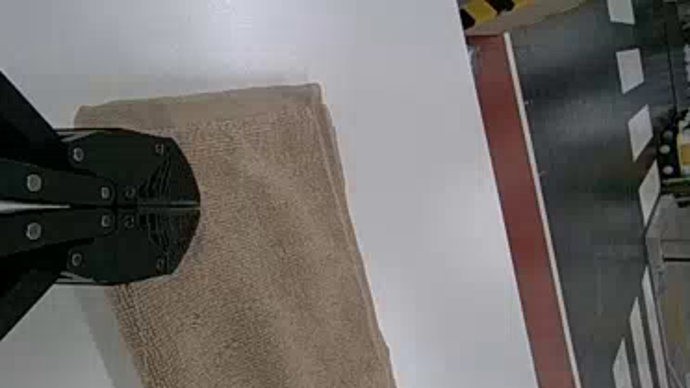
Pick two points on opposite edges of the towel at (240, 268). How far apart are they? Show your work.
Real size ≈ 15.6 cm
Endpoints: (112, 300), (355, 241)
Size in the image = √((355 - 112)² + (300 - 241)²) = 250 px
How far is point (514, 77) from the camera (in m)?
2.733
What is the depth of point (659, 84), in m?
7.711
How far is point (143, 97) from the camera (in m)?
0.210
